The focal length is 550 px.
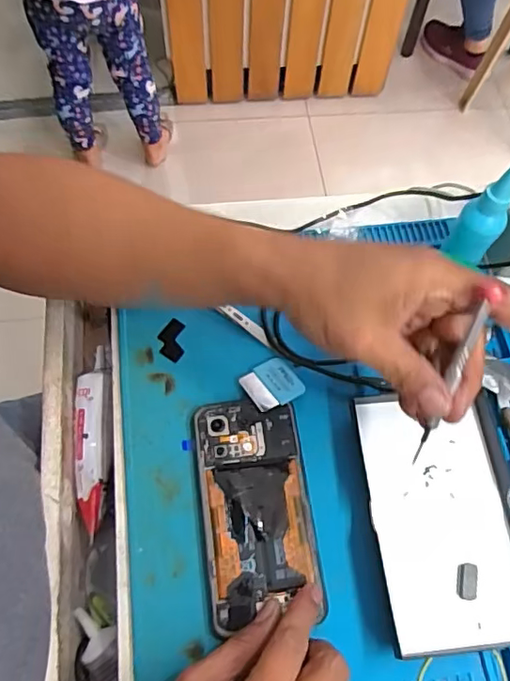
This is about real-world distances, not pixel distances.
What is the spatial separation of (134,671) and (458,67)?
1863mm

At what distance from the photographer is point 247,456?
1.307 feet

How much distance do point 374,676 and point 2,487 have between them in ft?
0.893

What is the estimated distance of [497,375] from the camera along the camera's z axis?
0.426m

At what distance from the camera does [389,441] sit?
402mm

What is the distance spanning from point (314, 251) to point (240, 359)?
14.0cm

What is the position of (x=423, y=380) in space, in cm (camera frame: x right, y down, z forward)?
(9.7, 2.3, 31.2)

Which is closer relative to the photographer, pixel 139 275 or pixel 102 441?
pixel 139 275

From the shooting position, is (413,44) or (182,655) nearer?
(182,655)

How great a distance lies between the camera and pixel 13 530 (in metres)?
0.356

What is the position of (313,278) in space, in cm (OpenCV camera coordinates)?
(3.4, -3.5, 31.7)

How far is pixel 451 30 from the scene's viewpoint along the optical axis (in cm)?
174.4

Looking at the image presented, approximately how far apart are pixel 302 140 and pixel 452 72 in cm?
52.2

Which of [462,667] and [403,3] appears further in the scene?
[403,3]

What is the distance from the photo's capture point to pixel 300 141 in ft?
5.543

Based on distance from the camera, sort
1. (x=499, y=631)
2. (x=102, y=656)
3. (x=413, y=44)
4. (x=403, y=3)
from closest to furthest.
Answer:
(x=499, y=631)
(x=102, y=656)
(x=403, y=3)
(x=413, y=44)

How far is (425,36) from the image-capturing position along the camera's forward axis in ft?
5.688

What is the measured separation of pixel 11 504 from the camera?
0.361 m

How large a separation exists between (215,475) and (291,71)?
151.3cm

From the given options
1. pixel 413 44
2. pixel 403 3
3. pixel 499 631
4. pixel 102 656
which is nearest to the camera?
pixel 499 631

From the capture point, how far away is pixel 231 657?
0.311 m

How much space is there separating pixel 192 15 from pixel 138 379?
1489 mm

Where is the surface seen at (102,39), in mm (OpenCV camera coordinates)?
(-330, -651, 1233)
